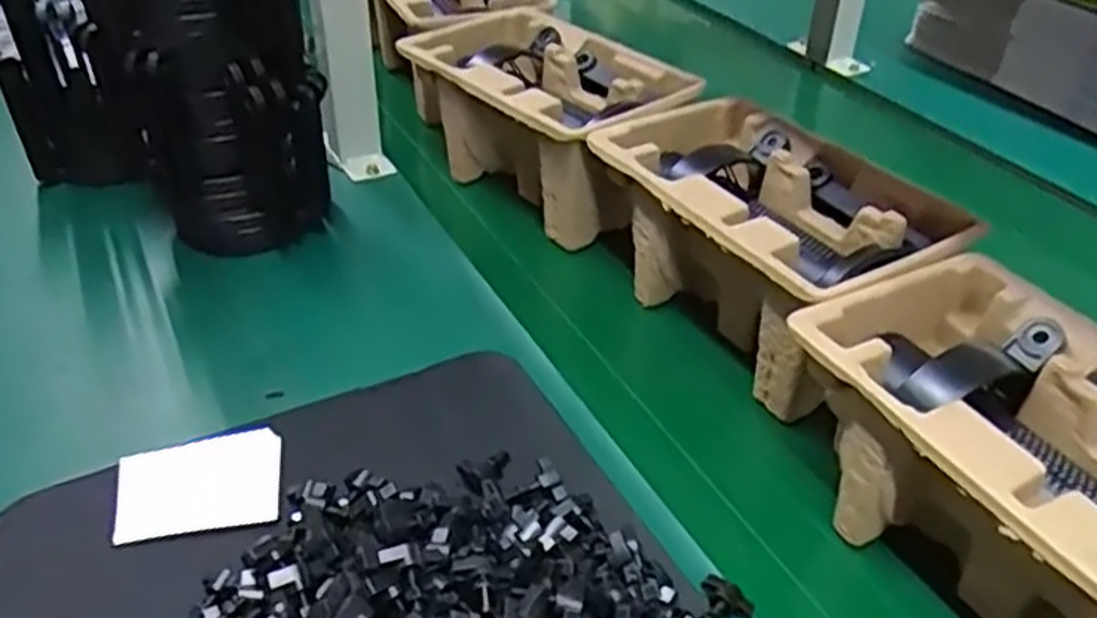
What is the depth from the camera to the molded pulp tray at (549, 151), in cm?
74.8
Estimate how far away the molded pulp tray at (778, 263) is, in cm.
60.0
